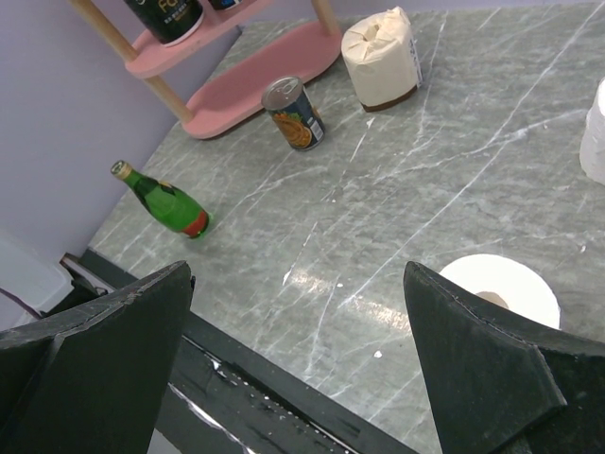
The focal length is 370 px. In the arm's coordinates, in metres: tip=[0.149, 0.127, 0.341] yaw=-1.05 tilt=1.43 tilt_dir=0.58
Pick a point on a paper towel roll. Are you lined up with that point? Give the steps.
Paper towel roll: pixel (503, 281)
Where the gripper would land if lowered straight down: (430, 383)
Offset right in the picture: about 0.092 m
Offset up in the picture: about 0.070 m
Picture right, in the arm's axes = (cos(yaw), sin(yaw)) = (cos(-1.05), sin(-1.05)) = (0.498, -0.867)
Picture up, in the arm's axes = (-sin(yaw), cos(yaw)) = (0.867, 0.498)
Move = offset right * picture right + offset up * picture up = 0.092 * (0.498, -0.867) + 0.070 * (0.867, 0.498) = (0.107, -0.045) m
Goal = tip + move = (0.149, 0.127) + (0.107, -0.045) = (0.256, 0.082) m
Length of the move = sqrt(0.107^2 + (-0.045)^2) = 0.116 m
Lined up (within 0.02 m)? 0.116 >= 0.02, so no
